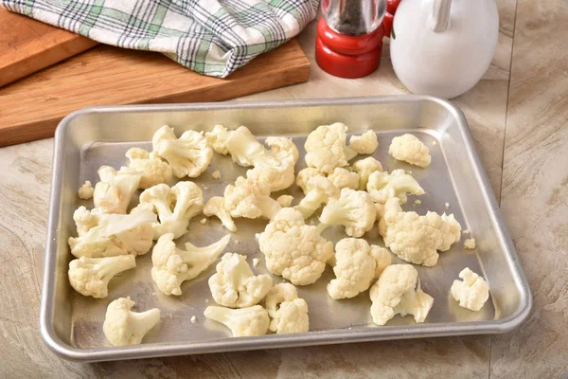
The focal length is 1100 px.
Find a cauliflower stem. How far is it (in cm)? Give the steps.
Position in the image: (181, 262)
Opposite edges: (151, 275), (230, 238)
Apparent span = sqrt((230 - 151)^2 + (275 - 238)^2) = 87 px
True span ≈ 5.9 cm
Distance from the camera = focal length * true span / apparent span = 1100 * 5.9 / 87 = 74.6 cm
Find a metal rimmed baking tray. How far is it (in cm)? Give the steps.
Position in the image: (328, 315)
Opposite edges: (47, 236), (502, 221)
Apparent span = sqrt((502 - 47)^2 + (236 - 221)^2) = 455 px
True span ≈ 32.3 cm
Distance from the camera = focal length * true span / apparent span = 1100 * 32.3 / 455 = 78.1 cm
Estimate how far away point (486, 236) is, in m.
0.786
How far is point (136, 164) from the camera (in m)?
0.804
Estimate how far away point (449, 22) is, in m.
0.837
